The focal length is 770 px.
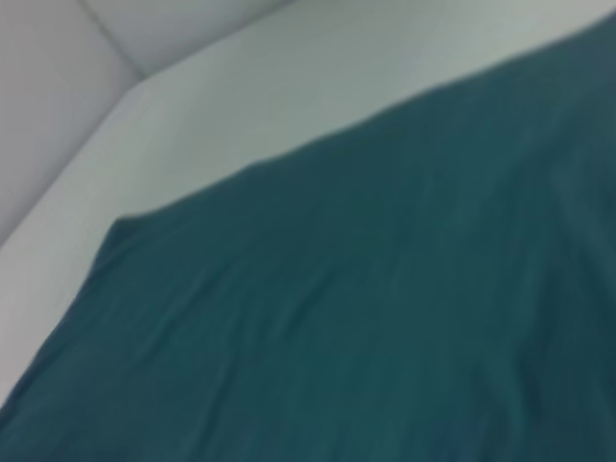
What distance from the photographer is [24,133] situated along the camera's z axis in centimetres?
106.1

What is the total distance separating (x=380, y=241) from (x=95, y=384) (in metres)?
0.242

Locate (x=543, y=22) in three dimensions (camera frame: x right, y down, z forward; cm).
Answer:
(17.6, -15.6, 58.1)

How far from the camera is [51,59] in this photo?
1110 millimetres

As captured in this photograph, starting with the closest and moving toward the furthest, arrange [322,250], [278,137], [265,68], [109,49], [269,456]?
[269,456], [322,250], [278,137], [265,68], [109,49]

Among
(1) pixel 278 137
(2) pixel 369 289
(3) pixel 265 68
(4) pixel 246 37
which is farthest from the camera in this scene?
(4) pixel 246 37

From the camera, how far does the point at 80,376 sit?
0.598 meters

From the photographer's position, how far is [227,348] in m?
0.507

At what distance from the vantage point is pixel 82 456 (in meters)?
0.513

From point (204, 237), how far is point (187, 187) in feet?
0.411

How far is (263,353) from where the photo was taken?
47.8 cm

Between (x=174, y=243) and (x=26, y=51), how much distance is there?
0.541m

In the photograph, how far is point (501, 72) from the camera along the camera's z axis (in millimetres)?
563

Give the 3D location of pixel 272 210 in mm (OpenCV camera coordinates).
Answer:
(-29, -16, 620)

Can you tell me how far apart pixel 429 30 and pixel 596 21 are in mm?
187

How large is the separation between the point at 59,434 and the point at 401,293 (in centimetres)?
27.4

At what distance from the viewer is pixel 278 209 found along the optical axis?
612 mm

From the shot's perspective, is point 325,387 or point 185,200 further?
point 185,200

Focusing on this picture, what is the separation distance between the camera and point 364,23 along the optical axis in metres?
0.813

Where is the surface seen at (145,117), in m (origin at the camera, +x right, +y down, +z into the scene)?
(-0.219, -0.154, 1.056)

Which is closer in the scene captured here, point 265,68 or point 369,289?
point 369,289

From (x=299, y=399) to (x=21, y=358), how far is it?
371 mm
